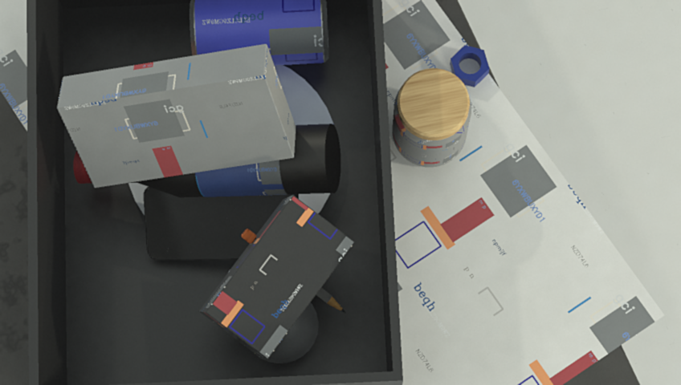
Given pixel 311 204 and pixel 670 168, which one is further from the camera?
pixel 670 168

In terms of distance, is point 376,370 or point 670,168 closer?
point 376,370

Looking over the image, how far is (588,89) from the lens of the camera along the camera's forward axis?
2.51 meters

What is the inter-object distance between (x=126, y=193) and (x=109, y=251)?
5.6cm

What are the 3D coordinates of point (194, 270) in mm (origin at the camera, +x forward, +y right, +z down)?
(1752, -131, 71)

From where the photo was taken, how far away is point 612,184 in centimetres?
248.0

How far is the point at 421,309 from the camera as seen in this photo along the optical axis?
174.6cm

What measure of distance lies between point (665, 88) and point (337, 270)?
894 mm

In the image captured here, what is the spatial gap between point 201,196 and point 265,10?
0.587 feet

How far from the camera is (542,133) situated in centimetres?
249.8

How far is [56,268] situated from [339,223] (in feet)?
0.85

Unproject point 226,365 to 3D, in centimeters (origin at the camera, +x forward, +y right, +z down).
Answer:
(173.0, -10.2, 15.4)

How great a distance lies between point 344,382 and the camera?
5.110ft

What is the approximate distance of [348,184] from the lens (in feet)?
5.82

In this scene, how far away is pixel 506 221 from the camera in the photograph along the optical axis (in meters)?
1.77

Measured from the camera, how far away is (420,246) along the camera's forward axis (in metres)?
1.76

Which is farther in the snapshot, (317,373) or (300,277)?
(317,373)
